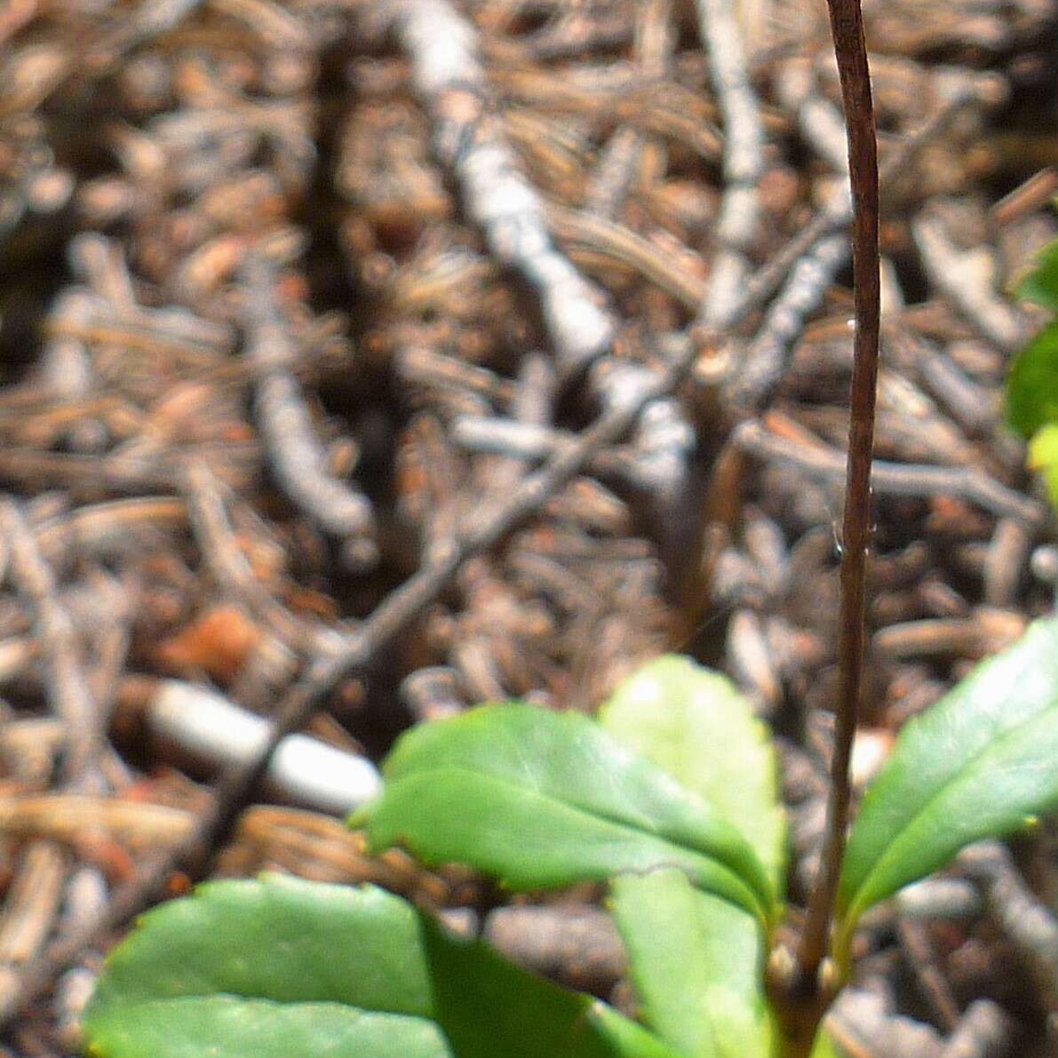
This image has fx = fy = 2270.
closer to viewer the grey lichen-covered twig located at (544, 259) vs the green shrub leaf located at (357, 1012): The green shrub leaf.
